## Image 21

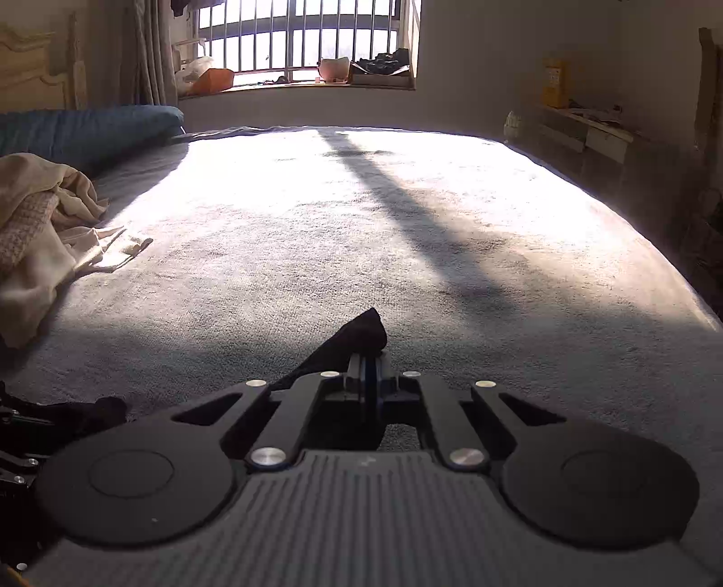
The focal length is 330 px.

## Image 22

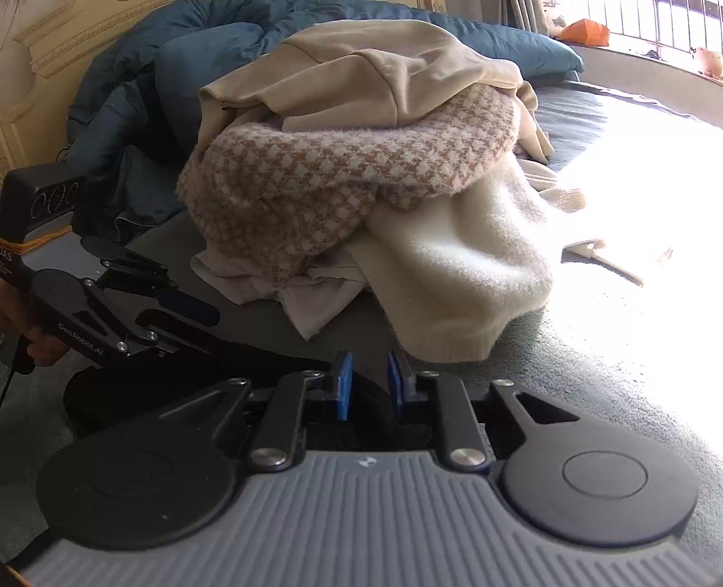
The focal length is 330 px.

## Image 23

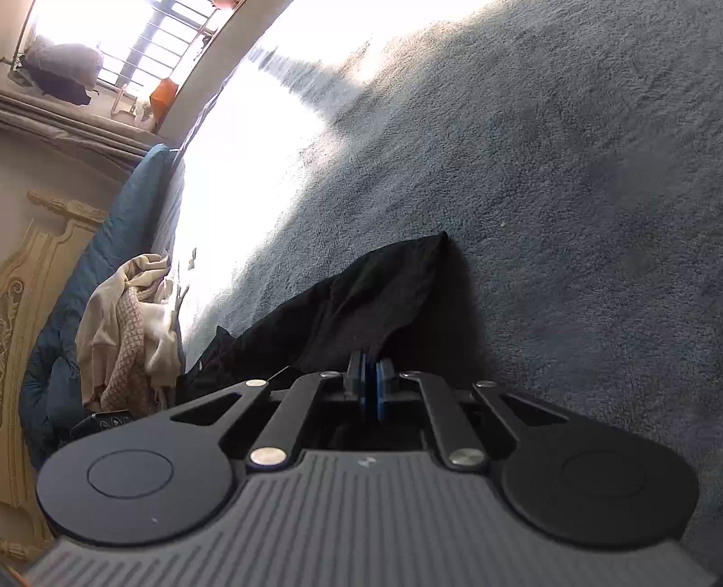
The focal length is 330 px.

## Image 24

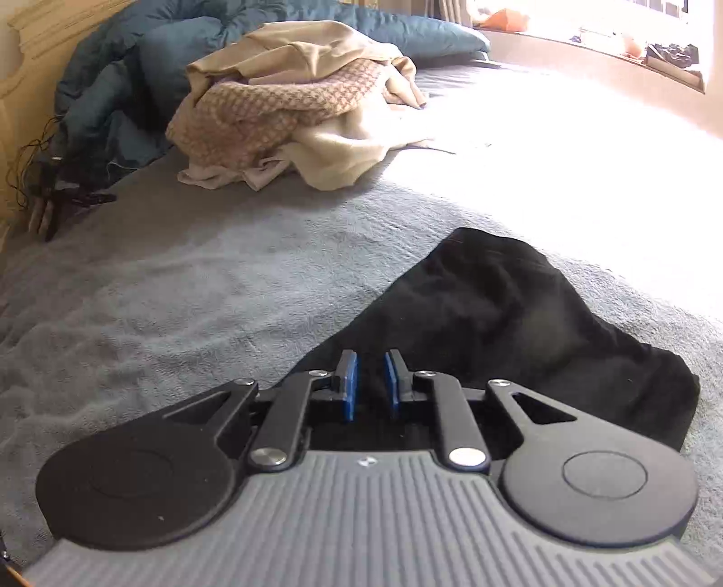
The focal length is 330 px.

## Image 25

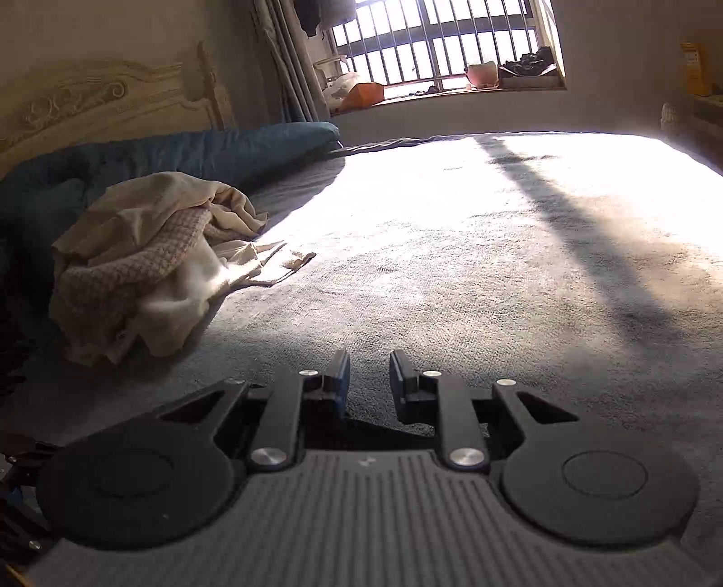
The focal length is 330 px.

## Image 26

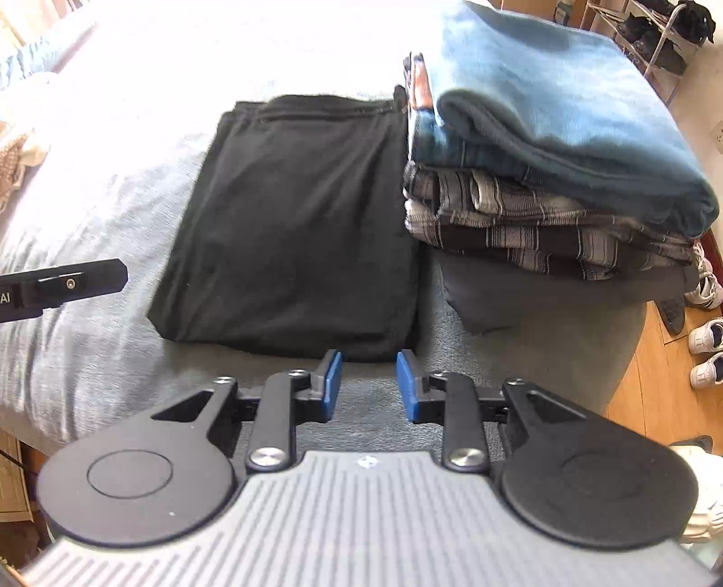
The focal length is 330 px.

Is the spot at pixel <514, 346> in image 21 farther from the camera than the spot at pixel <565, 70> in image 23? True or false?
true
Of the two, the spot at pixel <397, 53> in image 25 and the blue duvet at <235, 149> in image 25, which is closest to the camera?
the blue duvet at <235, 149> in image 25
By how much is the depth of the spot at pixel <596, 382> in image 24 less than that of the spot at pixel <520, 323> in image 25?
0.111 m
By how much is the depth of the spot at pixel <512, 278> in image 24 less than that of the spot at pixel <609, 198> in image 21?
0.884 m
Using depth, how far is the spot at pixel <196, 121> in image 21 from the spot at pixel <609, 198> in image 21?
2.122 m
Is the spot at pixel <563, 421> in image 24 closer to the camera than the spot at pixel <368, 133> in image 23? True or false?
true
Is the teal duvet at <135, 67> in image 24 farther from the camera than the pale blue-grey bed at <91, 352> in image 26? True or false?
true
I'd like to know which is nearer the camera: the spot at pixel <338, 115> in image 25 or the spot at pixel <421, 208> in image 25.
the spot at pixel <421, 208> in image 25
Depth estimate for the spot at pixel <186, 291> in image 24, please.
0.279 m
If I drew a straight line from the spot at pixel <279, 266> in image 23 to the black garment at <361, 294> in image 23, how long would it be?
0.160 m
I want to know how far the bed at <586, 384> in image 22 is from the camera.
0.157 m
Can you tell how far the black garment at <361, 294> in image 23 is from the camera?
0.210 m
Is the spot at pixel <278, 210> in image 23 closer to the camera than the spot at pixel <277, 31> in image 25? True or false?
true
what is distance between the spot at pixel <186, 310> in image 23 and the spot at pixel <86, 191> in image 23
1.598 m
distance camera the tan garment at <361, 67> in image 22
0.227 m
